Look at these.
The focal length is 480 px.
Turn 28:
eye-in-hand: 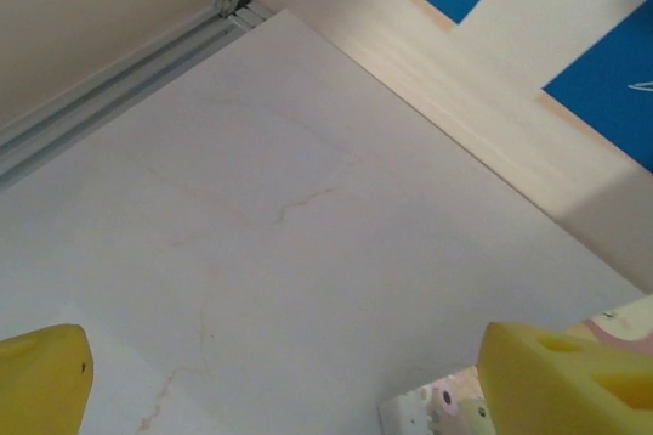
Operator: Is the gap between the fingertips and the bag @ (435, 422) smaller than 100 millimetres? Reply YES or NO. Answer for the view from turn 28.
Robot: NO
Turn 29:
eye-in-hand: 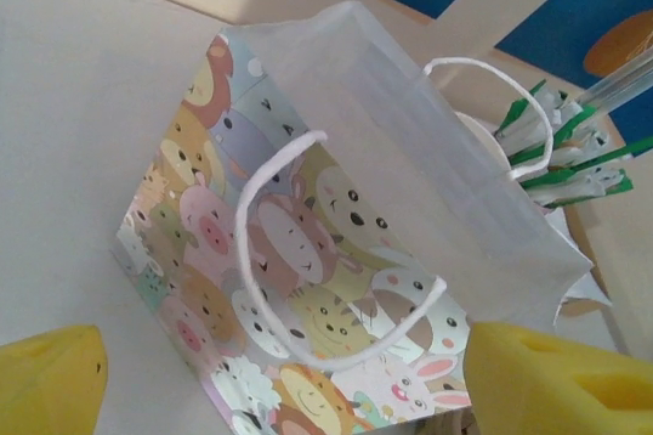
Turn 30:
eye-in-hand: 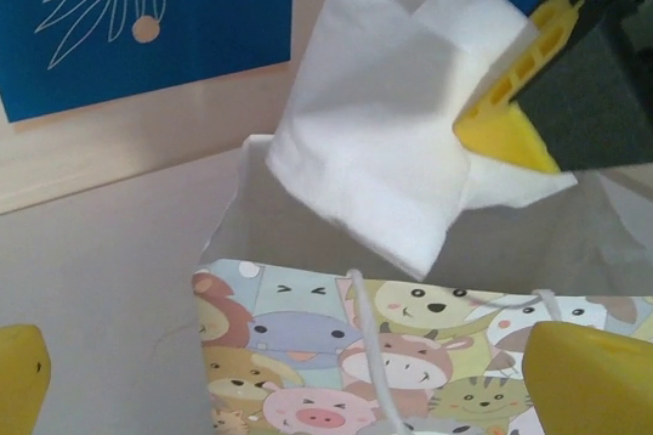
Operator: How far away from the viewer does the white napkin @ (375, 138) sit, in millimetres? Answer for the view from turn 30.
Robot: 201 millimetres
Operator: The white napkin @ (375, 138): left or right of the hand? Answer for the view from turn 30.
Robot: Right
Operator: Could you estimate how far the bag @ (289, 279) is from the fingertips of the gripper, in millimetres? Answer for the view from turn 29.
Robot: 170 millimetres
